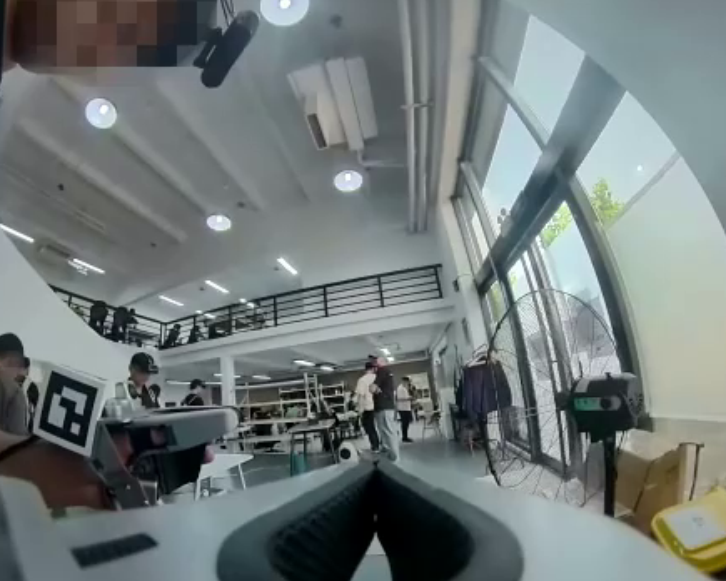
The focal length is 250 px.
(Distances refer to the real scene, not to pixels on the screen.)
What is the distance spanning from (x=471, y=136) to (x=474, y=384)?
3443 mm

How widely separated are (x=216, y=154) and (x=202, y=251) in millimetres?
2709

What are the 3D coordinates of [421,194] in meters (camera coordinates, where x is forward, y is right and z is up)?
(4.732, 1.095, 1.862)

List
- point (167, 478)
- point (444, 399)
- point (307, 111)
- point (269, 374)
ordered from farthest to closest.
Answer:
point (269, 374) > point (444, 399) > point (307, 111) > point (167, 478)

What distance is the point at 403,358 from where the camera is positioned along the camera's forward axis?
19.660 feet

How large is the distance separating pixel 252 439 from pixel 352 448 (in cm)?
261.2

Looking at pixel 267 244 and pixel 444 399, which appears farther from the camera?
pixel 267 244

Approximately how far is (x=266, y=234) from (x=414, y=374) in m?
4.902

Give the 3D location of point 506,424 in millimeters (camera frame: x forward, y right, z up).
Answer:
(2841, 2003, -1802)

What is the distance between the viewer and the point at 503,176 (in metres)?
2.603

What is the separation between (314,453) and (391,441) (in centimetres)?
232.1

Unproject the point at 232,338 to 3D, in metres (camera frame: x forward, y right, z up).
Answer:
(5.227, -2.921, -0.985)

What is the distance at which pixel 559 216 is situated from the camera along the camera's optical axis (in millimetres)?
1719

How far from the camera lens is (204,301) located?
23.051ft

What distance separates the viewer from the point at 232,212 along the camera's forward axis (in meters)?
5.842

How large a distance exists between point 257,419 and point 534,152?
20.361 ft

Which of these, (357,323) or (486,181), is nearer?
(486,181)

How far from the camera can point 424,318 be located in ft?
15.589

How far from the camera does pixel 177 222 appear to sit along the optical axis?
544.9 cm

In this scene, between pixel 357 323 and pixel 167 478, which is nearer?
pixel 167 478

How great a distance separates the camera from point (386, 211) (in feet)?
18.908

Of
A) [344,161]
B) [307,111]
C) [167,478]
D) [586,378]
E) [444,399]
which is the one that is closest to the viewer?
[167,478]

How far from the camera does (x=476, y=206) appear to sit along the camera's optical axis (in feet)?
11.050
